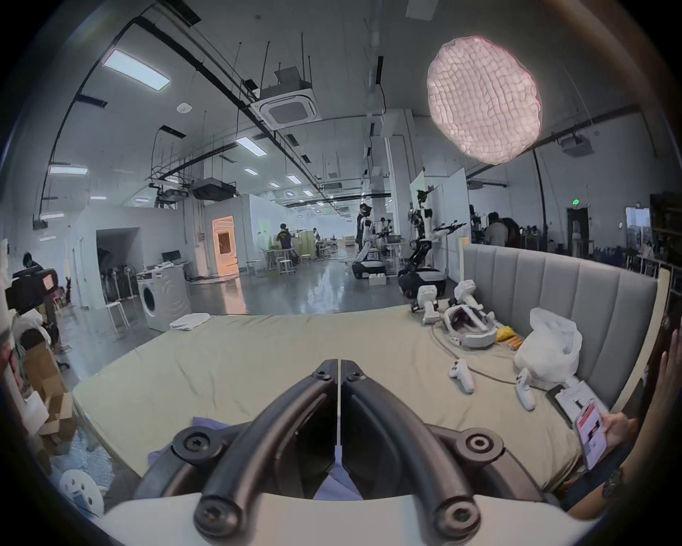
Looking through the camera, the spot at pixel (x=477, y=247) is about 94.7 centimetres away.
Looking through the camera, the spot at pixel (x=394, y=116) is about 339.7 centimetres away.
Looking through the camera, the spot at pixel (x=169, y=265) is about 211.0 centimetres away.
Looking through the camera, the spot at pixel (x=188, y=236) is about 615.7 centimetres away.
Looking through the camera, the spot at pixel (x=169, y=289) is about 206.0 centimetres away.
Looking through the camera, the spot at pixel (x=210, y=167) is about 586.5 centimetres away.
